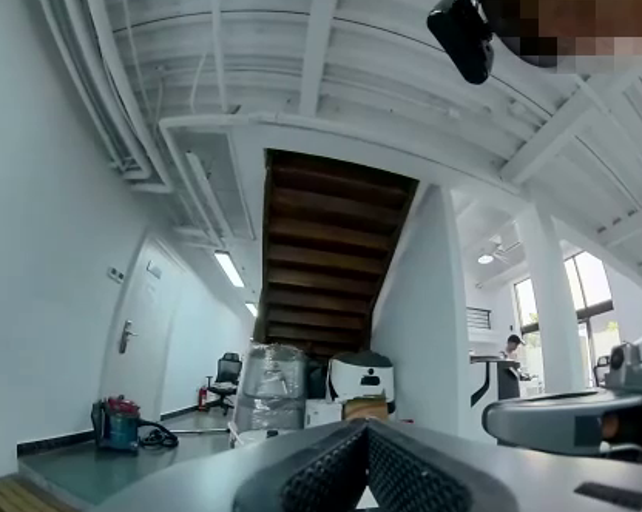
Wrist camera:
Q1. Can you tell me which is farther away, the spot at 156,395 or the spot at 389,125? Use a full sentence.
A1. Comparing how far the spot at 156,395 and the spot at 389,125 are from the camera, the farther is the spot at 156,395.

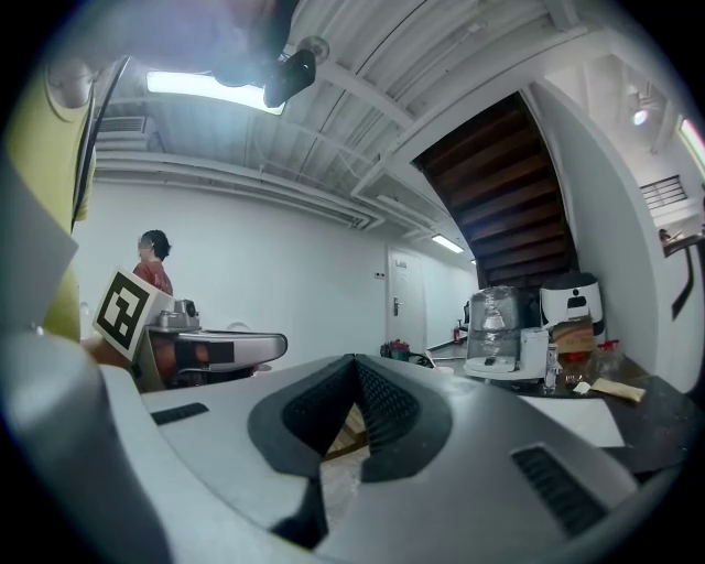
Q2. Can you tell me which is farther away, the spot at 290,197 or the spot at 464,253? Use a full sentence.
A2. Comparing how far the spot at 290,197 and the spot at 464,253 are from the camera, the farther is the spot at 464,253.

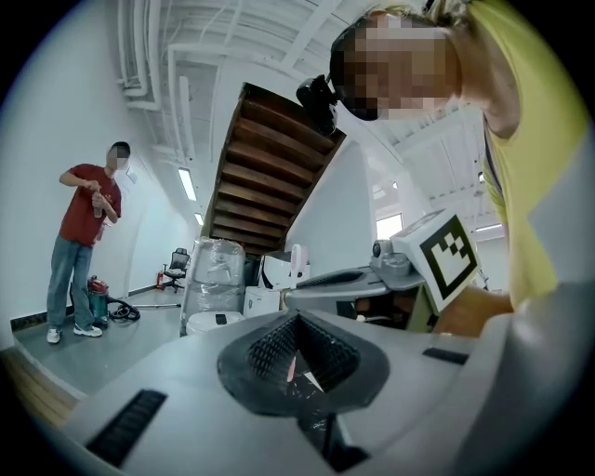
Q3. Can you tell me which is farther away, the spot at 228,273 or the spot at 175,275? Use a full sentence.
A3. Comparing how far the spot at 228,273 and the spot at 175,275 are from the camera, the farther is the spot at 175,275.

